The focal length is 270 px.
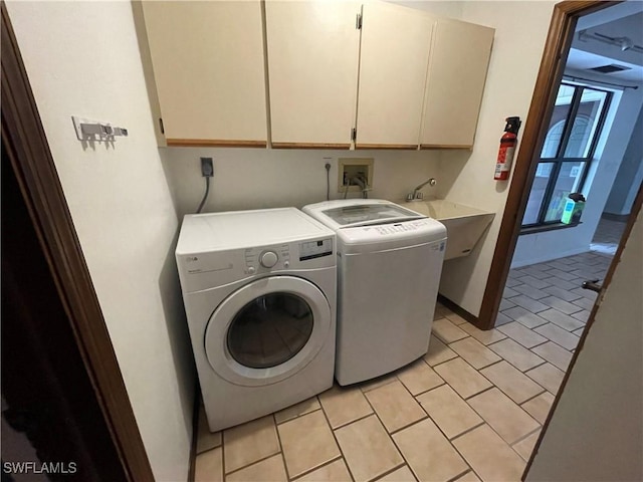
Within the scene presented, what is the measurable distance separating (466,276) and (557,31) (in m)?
1.52

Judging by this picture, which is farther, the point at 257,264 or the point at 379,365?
the point at 379,365

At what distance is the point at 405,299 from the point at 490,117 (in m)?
1.32

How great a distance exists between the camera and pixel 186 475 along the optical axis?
41.1 inches

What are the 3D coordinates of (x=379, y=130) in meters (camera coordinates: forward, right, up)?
(1.52, 0.33, 0.63)

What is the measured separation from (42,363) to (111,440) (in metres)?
0.22

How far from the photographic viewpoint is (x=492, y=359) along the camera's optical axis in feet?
5.79

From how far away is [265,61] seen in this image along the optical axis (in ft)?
3.93

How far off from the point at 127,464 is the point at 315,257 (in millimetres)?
814

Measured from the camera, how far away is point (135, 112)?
0.93m

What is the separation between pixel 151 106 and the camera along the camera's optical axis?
113cm

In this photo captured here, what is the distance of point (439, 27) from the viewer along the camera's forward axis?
1.47 metres

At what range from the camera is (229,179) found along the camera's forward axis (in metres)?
1.58

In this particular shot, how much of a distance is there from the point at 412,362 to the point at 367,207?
1.02 m

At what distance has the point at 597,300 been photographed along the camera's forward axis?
78 cm

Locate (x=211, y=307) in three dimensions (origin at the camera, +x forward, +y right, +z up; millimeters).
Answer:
(1034, -423, -257)

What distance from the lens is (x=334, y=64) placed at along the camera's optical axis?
1307mm

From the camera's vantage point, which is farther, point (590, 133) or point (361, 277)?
point (590, 133)

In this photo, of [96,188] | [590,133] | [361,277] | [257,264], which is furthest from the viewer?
[590,133]

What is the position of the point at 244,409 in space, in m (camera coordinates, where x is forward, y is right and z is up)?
(1.28, -0.37, -0.80)

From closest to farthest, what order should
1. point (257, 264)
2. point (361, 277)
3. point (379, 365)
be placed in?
point (257, 264) → point (361, 277) → point (379, 365)

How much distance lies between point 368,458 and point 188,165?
5.58ft

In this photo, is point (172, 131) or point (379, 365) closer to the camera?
point (172, 131)
